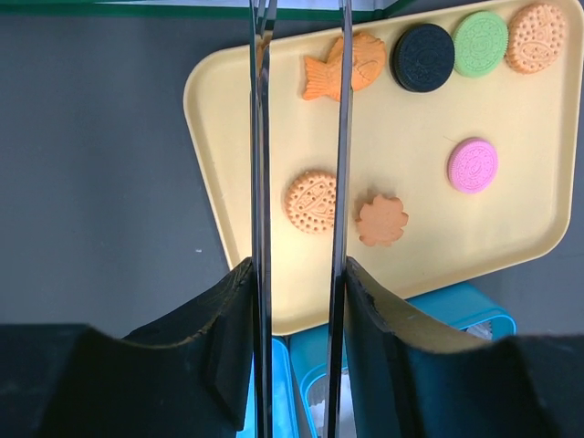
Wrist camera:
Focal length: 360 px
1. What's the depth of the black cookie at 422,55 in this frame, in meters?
0.250 meters
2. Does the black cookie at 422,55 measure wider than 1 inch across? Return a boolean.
true
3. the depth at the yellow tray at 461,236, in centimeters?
32.0 centimeters
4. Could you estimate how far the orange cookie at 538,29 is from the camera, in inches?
10.3 inches
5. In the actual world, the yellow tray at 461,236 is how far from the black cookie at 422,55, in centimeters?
16.1 centimeters
